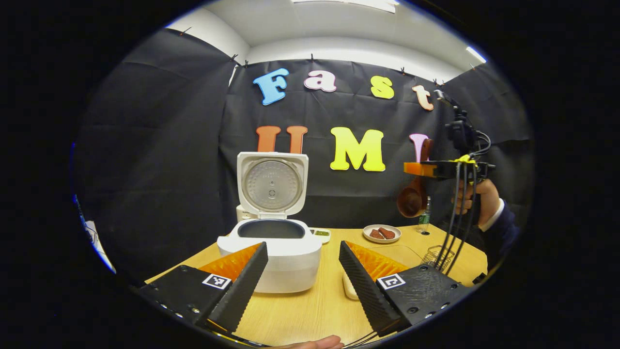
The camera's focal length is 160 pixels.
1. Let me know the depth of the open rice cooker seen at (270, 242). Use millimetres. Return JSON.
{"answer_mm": 272}
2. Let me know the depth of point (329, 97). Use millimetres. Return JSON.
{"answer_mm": 830}
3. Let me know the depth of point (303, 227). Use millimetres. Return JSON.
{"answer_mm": 430}
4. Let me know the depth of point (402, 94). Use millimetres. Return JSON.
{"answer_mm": 796}
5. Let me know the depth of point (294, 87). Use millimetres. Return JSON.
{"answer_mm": 832}
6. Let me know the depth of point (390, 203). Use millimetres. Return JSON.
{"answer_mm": 840}
